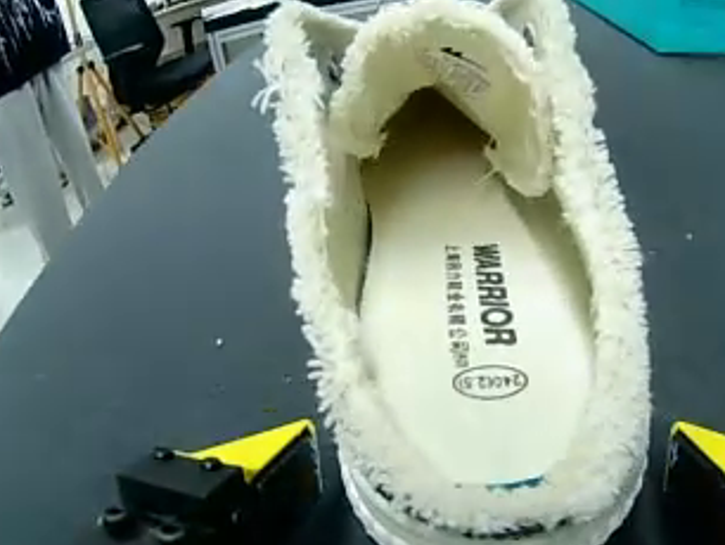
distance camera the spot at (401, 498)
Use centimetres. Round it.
roughly 8 cm

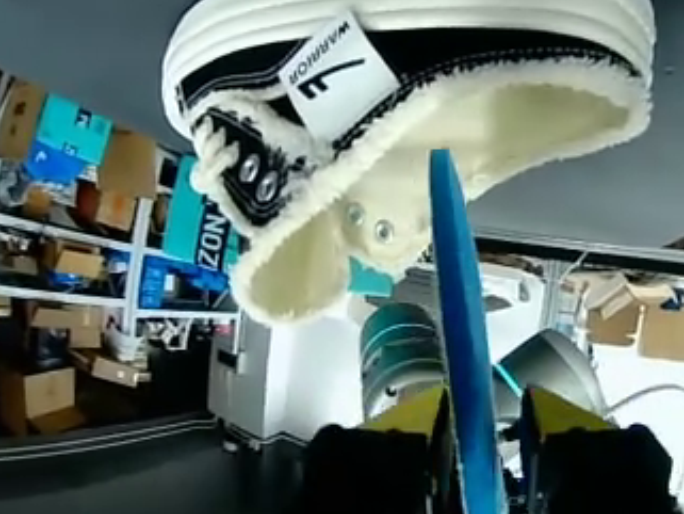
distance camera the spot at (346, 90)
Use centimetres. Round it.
roughly 13 cm

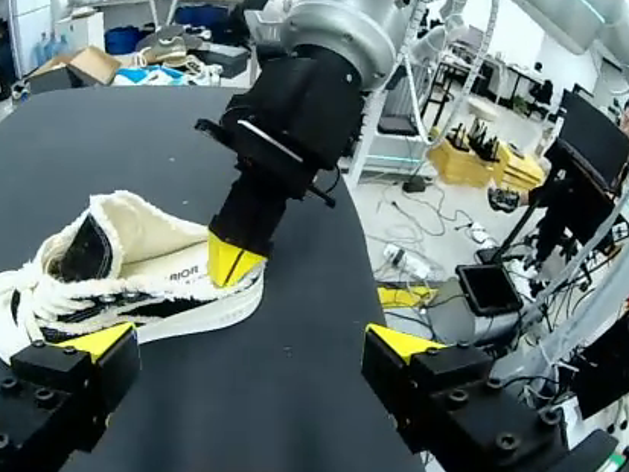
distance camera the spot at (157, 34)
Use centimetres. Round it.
roughly 108 cm

